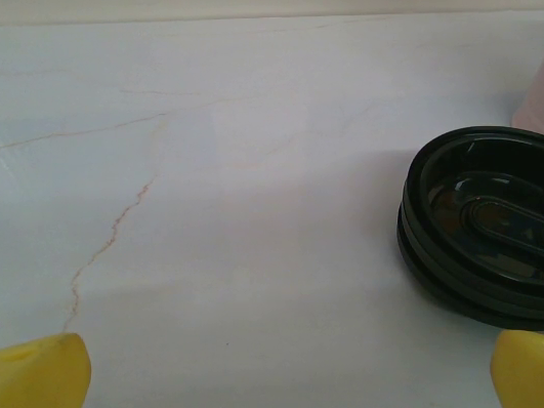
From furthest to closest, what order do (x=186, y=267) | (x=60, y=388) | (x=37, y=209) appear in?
(x=37, y=209)
(x=186, y=267)
(x=60, y=388)

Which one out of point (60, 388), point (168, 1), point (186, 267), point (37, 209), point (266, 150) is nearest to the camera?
point (60, 388)

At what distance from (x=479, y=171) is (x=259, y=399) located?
143 mm

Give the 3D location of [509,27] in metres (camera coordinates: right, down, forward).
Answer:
(0.228, -0.170, 0.377)

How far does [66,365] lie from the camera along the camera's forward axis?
87 millimetres

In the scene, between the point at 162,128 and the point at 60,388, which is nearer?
the point at 60,388

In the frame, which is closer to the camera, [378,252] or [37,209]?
[378,252]

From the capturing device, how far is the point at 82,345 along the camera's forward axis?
9.4 cm

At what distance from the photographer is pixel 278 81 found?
0.31m

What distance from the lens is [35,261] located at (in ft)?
0.64

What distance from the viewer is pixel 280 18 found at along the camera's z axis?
388mm

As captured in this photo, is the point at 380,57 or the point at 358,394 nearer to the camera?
the point at 358,394

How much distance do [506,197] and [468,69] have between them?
17.8 centimetres

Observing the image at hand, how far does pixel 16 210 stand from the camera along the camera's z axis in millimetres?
217

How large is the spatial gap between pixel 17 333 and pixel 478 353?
0.626 ft

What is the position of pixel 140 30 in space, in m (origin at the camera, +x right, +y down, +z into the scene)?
(-0.121, -0.160, 0.371)

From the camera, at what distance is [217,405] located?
0.490 ft

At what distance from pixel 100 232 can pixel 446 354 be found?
0.560ft

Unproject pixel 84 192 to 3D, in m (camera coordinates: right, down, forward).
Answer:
(-0.104, -0.007, 0.226)

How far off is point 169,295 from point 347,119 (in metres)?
0.17

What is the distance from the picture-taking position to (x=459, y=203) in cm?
18.6

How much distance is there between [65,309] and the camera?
0.18 meters

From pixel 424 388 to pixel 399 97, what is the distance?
207 mm
